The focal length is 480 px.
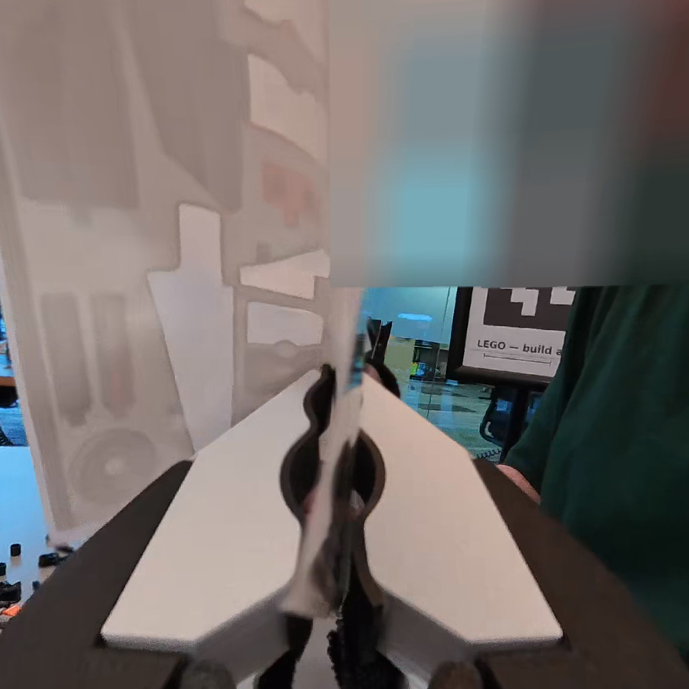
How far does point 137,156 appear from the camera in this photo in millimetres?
116

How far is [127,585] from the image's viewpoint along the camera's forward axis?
0.212 feet

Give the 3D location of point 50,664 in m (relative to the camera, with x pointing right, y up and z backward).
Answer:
(-0.037, -0.041, -0.054)

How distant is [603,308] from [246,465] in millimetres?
318

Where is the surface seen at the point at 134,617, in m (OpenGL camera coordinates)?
(-0.029, -0.038, -0.060)

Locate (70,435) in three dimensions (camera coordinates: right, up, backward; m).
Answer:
(-0.072, -0.025, -0.122)

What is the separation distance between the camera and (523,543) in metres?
0.07

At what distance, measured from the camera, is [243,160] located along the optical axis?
12.5 cm

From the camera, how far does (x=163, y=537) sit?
7.3 centimetres

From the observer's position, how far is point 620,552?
257 mm

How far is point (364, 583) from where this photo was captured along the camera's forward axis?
0.07 metres

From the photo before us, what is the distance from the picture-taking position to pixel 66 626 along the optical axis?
0.06 meters

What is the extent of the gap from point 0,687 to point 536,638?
68mm

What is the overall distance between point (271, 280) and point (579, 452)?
24.9 cm

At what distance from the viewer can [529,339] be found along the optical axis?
742 mm
